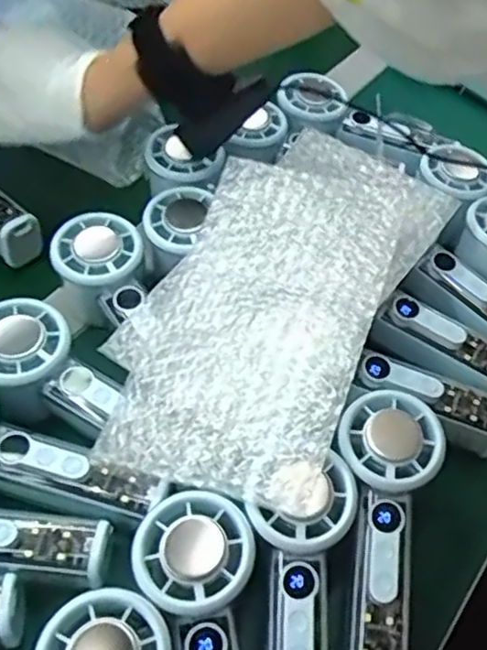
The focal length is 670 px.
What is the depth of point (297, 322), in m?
0.384
